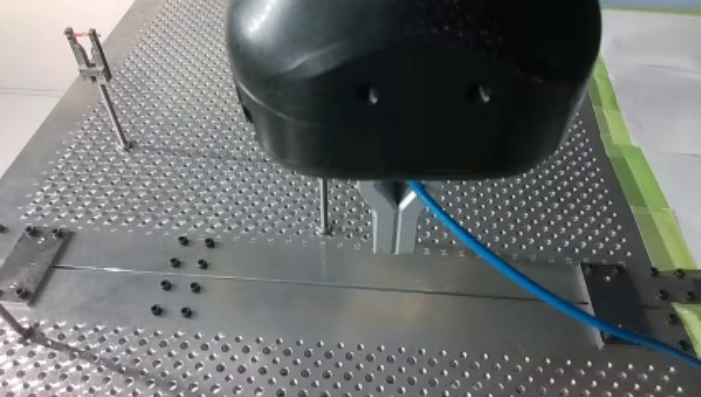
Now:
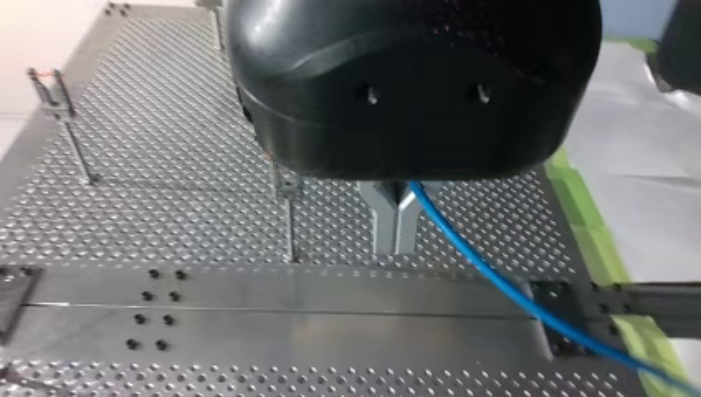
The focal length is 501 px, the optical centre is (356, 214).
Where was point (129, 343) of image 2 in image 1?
[155, 309]
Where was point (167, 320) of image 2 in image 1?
[194, 287]
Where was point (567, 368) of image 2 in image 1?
[620, 357]
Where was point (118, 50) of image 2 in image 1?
[159, 20]
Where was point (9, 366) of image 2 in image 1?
[35, 327]
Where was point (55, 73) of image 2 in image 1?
[91, 32]
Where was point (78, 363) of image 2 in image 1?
[102, 326]
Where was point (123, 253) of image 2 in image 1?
[154, 220]
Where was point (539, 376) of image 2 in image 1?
[588, 364]
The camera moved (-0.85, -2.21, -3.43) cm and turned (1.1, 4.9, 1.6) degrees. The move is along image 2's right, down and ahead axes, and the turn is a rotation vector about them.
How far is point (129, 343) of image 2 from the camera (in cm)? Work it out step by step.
Match in image 1: (155, 309)
Lens distortion: small
Corrected for the turn = (155, 309) rotated by (-1.1, -4.9, -1.6) degrees = (105, 329)
Disparity in x = 105 - 129 = -24 px
Pixels from centre = 105 - 356 = -251 px
Depth = (focal length * move right - pixels from centre * move ahead) / disparity = (501 * (-0.85) - (-251) * (-3.43)) / (-24) = (-425.85 - 860.93) / (-24) = -1286.78 / (-24) = 53.6 cm
